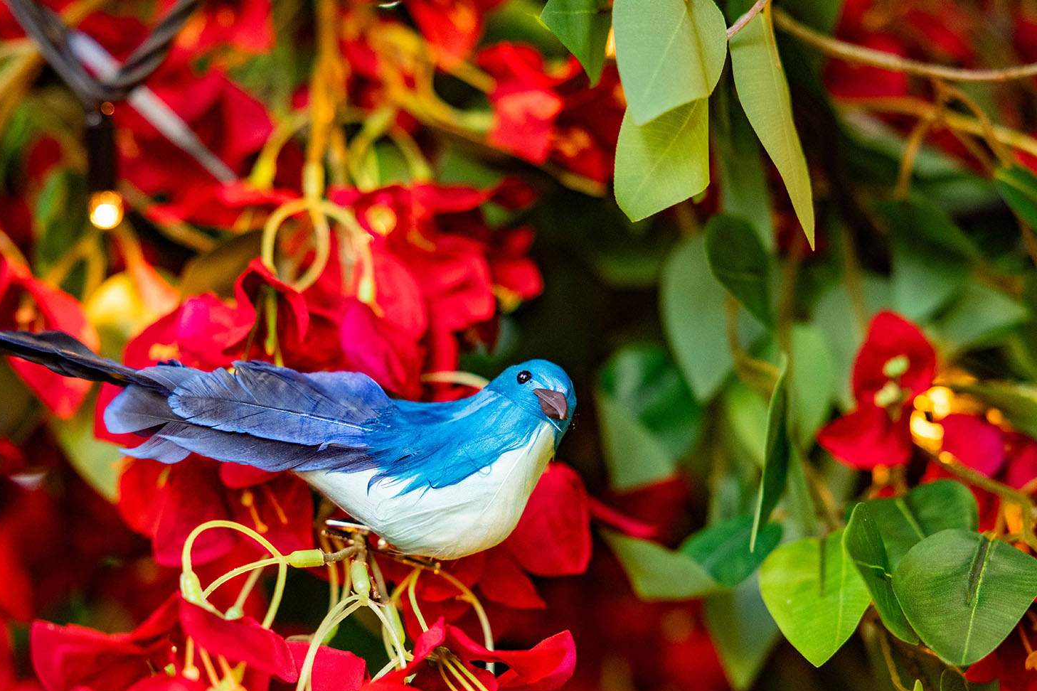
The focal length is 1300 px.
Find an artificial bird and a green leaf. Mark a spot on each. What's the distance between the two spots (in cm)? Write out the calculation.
Artificial bird: at (320, 431), depth ≈ 29.5 cm
Green leaf: at (771, 112), depth ≈ 30.3 cm
Gap across the image ≈ 12.8 cm
Depth gap = 30.3 − 29.5 = 0.8 cm
Distance = √(gap across the image² + depth gap²) = √(12.8² + 0.8²) = 12.8 cm
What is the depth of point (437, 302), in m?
0.355
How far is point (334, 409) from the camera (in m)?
0.298
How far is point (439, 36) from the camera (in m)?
0.457
